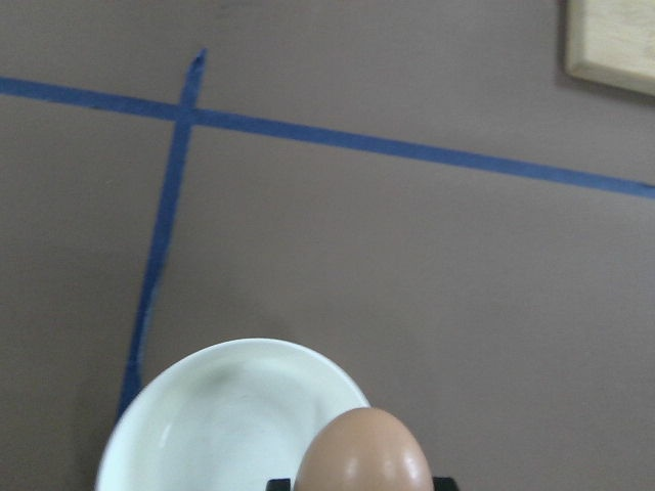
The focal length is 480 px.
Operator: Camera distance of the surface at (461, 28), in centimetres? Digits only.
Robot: 32.9
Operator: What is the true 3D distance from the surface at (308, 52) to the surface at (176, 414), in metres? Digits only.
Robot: 0.230
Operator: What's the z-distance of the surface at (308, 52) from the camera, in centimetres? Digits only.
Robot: 30.4
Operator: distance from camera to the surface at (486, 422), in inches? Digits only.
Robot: 11.5
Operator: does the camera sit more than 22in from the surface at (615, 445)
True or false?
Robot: false
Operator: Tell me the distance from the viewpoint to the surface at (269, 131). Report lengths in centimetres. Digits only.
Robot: 29.1
